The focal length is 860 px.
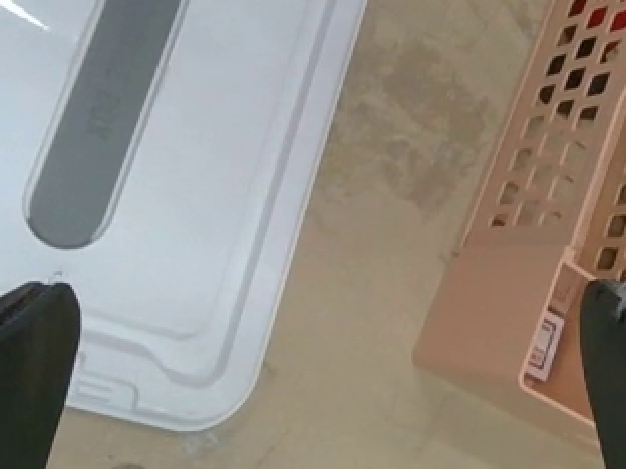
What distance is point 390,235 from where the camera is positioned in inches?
18.00

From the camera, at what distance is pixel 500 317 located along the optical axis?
1.355 feet

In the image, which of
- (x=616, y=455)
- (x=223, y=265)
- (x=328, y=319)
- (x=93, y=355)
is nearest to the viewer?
(x=616, y=455)

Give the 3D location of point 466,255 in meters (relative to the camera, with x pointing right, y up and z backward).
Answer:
(0.083, -0.011, -0.463)

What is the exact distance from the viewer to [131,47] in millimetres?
383

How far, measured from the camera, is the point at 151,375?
389mm

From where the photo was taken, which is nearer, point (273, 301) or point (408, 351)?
point (273, 301)

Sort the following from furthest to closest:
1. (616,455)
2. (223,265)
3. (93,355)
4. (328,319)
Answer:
(328,319) > (223,265) > (93,355) > (616,455)

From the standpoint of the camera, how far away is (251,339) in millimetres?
409

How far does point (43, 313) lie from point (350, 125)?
12.78 inches

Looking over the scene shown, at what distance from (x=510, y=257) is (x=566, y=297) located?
66 millimetres

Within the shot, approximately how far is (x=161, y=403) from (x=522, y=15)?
0.300 meters

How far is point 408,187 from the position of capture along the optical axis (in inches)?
18.22

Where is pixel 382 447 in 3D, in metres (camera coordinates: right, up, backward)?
(0.036, -0.109, -0.453)

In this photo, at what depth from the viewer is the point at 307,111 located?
42.2cm

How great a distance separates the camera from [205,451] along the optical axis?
1.352 feet

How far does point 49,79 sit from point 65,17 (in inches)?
1.11

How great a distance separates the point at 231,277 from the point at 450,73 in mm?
174

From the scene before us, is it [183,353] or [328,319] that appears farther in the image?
[328,319]

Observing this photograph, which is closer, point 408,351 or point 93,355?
point 93,355

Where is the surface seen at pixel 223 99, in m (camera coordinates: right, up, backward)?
(-0.041, 0.064, -0.403)

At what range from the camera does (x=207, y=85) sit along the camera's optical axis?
0.399 m

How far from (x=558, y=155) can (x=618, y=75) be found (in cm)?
5.1
